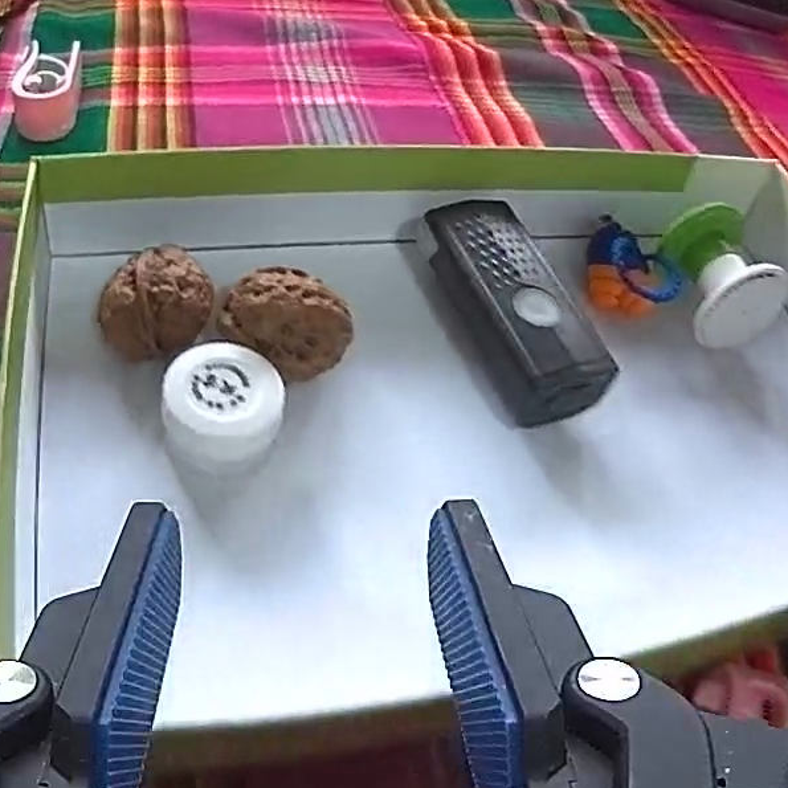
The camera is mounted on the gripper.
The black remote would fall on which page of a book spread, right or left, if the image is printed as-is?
Right.
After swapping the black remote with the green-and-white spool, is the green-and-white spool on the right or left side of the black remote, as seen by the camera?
Left.
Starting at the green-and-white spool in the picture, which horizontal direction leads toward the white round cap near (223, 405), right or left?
Left.
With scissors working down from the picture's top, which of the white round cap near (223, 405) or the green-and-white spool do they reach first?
The green-and-white spool.
